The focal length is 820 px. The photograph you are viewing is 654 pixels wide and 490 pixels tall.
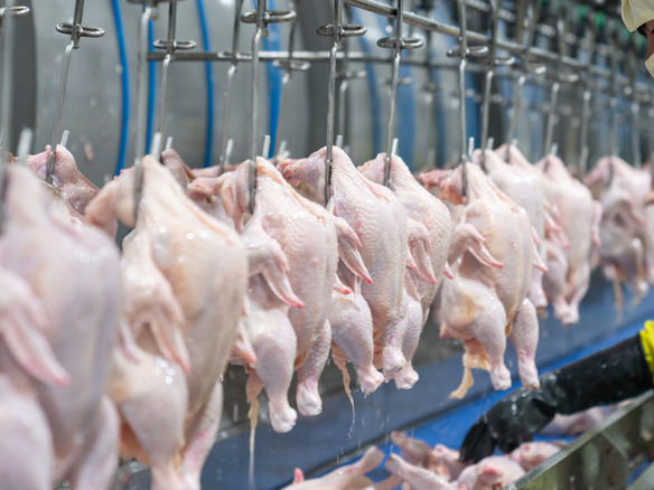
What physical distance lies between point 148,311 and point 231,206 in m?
0.53

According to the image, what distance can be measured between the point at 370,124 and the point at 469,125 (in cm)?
82

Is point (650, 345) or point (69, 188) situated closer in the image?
point (69, 188)

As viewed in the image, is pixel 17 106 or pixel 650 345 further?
pixel 650 345

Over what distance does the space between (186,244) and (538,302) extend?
5.78 feet

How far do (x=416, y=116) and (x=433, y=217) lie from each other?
212 centimetres

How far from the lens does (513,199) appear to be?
2.55 metres

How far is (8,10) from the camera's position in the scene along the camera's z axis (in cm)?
117

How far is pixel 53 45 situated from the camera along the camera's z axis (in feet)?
8.48

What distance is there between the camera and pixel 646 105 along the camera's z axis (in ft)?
17.0

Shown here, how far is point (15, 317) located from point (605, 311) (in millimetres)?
5092

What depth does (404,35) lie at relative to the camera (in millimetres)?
4380

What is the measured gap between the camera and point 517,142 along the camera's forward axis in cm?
491

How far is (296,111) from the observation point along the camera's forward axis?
3.50m

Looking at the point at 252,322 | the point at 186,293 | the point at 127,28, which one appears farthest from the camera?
the point at 127,28

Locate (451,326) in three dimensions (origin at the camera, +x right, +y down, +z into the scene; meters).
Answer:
(0.35, 0.23, 2.29)

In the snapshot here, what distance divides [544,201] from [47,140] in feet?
5.29

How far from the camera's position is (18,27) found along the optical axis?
2.54 meters

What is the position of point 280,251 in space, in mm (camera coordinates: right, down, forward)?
(-88, 12, 1557)

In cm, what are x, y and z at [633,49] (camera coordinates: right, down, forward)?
(163, -104, 431)

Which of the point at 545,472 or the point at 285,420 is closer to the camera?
the point at 285,420

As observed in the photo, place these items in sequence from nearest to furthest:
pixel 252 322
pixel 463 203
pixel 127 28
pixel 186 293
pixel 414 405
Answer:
pixel 186 293
pixel 252 322
pixel 463 203
pixel 127 28
pixel 414 405

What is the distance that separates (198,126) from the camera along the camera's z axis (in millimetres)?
3114
